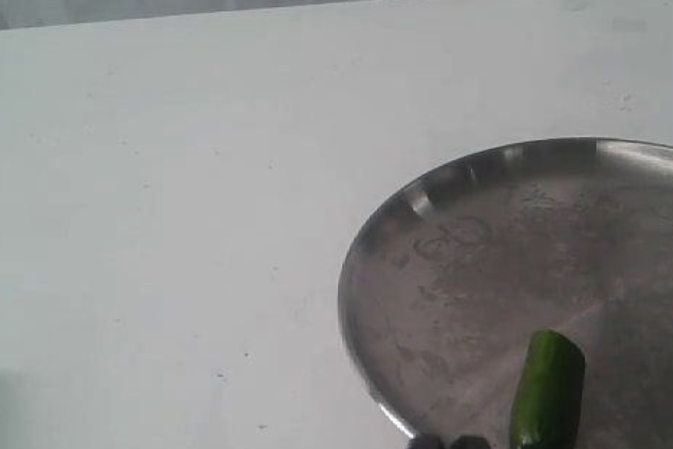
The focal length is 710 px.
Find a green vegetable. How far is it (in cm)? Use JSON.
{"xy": [548, 399], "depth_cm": 26.9}
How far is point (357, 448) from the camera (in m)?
0.279
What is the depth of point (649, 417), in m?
0.286
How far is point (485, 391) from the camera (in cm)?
29.7
